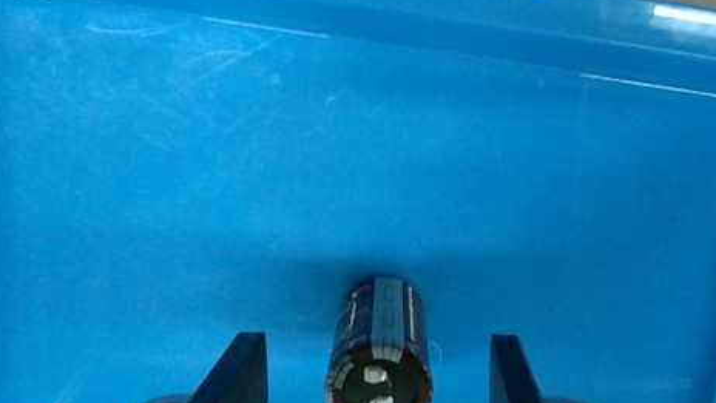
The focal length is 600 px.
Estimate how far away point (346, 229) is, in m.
0.20
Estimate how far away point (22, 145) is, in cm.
19.1
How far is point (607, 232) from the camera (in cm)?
20.7
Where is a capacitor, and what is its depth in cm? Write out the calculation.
Location: (378, 355)
Opposite edges: (330, 355), (428, 355)
Apparent span = 428 - 330 = 98 px
Real span ≈ 2.7 cm
Distance from the camera = focal length · real span / apparent span = 600 · 2.7 / 98 = 16.5 cm
